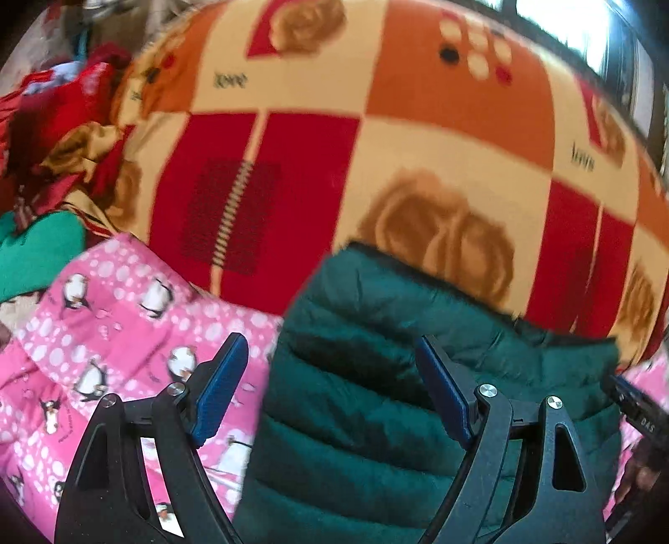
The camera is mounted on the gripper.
> Give the depth of the surface at (125,372) relative to the camera. (in centimetres)
18.6
> How far is the big checked blanket at (418,138) from the surface at (259,324)? (in centimetres)
27.3
> How far does the pink penguin-print cloth at (125,334) lie from the point of view of this shot? (in centimetres)
21.7
> How far off is the big checked blanket at (418,138) from whoever took this picture? (in centimetres)
25.2
> What's the spatial distance between the pink penguin-print cloth at (125,334) and the surface at (455,248)? (in centimetres)
38.7
> What's the depth of the surface at (454,170) in this frame? (in centimetres)
25.0
> Depth estimate for the surface at (455,248), please. (in centimetres)
26.5
> camera to the surface at (474,268) distance pls
(in centimetres)
26.5
